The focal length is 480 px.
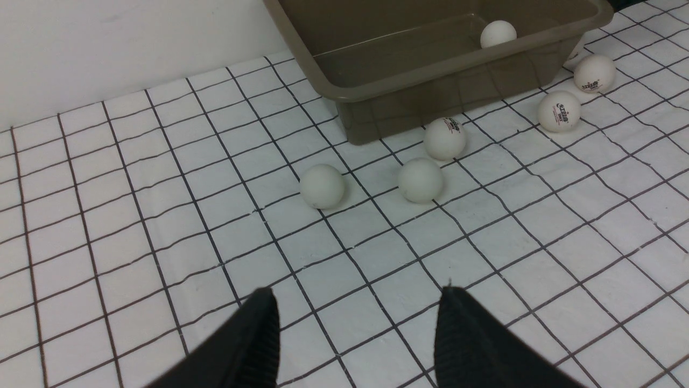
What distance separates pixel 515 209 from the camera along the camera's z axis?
0.432m

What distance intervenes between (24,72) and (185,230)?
0.840 ft

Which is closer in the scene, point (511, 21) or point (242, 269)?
point (242, 269)

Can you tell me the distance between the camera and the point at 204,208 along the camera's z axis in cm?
44.8

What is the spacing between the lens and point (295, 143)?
1.639ft

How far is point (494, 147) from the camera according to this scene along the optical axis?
48.3 cm

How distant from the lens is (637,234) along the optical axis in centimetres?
41.0

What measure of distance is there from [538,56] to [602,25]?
6.3 cm

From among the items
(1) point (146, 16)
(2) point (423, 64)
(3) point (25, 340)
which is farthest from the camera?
(2) point (423, 64)

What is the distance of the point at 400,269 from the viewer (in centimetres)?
39.7

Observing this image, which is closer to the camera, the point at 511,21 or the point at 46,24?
the point at 46,24

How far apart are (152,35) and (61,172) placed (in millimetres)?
173

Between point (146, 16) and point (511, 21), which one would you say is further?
point (511, 21)

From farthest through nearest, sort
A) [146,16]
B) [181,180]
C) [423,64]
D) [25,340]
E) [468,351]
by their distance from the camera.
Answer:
[423,64]
[146,16]
[181,180]
[25,340]
[468,351]

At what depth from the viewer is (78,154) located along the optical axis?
1.640 ft

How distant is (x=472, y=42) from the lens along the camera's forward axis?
0.603 metres

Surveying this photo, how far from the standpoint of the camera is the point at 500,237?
0.413 metres

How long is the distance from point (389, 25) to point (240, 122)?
23.3cm

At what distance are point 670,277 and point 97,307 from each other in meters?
0.451

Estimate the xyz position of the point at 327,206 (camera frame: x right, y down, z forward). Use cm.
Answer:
(-1.8, 0.5, 43.0)

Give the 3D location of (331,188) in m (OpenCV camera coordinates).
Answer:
(-0.013, -0.010, 0.423)

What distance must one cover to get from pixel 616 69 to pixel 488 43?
14.8 cm

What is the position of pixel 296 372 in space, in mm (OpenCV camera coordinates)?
(-35, 122, 346)
